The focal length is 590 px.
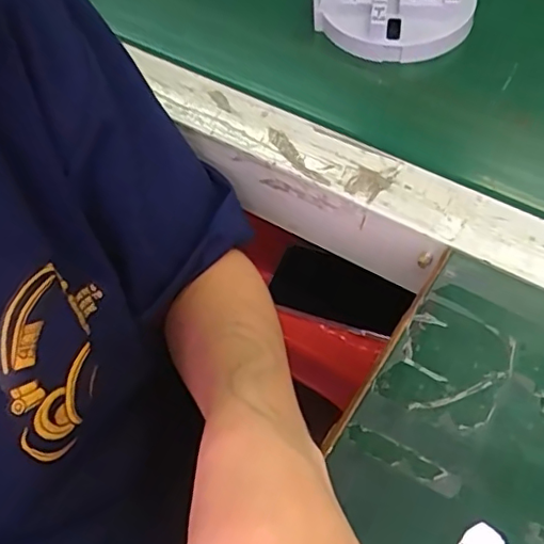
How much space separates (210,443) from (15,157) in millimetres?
123

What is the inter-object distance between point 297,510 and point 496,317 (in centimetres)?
13.8

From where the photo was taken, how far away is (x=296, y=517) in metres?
0.181

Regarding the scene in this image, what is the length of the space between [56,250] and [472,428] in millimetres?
187

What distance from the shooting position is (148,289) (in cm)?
30.7

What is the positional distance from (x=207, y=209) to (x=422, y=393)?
5.98 inches

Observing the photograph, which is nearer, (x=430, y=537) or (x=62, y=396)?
(x=430, y=537)

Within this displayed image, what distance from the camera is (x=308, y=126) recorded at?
0.345 metres

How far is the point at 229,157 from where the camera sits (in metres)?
0.351

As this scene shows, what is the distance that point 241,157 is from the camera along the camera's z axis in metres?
0.345

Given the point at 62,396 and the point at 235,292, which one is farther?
the point at 235,292

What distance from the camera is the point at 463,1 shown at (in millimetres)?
370

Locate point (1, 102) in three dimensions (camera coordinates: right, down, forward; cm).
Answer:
(-9.1, -5.7, 21.3)

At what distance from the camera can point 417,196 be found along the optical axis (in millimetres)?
310

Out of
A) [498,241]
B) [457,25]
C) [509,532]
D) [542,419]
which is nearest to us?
[509,532]

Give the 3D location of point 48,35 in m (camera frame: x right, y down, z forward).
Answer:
(-0.078, -0.083, 0.220)

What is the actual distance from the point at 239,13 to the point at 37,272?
0.722m

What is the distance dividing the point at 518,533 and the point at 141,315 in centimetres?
20.4

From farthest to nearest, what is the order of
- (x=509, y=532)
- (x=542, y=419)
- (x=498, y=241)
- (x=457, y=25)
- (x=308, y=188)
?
(x=457, y=25)
(x=308, y=188)
(x=498, y=241)
(x=542, y=419)
(x=509, y=532)

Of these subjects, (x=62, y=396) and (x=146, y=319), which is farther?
(x=146, y=319)

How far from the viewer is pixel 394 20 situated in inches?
15.03

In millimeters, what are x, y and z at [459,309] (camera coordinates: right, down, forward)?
(88, 18, 272)

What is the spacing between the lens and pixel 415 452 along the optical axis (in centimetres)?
24.0
